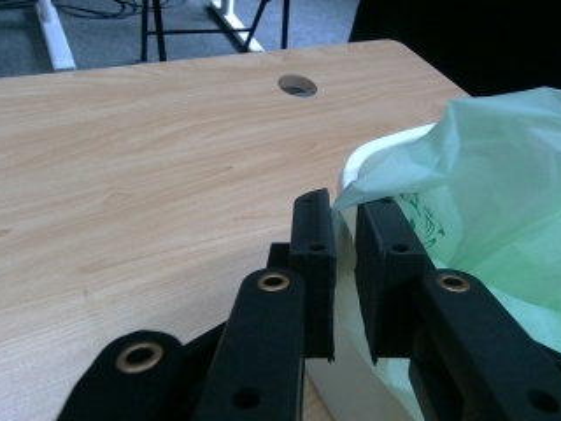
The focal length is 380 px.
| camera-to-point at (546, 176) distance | 13.7 cm. |
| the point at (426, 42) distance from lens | 146.6 cm. |
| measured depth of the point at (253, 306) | 6.5 cm. |
